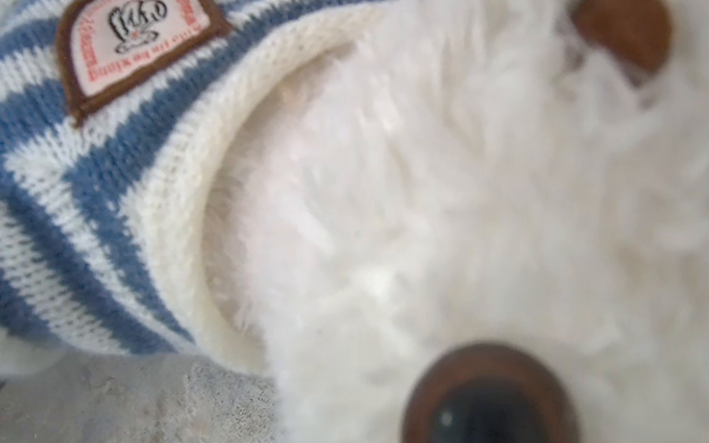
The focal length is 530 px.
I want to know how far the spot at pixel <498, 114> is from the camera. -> 6.8 cm
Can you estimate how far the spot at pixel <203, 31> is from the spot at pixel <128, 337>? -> 6.3 cm
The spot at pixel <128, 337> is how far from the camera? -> 12.4 cm
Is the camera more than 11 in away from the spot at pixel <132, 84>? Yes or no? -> No
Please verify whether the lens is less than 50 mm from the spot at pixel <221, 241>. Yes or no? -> No
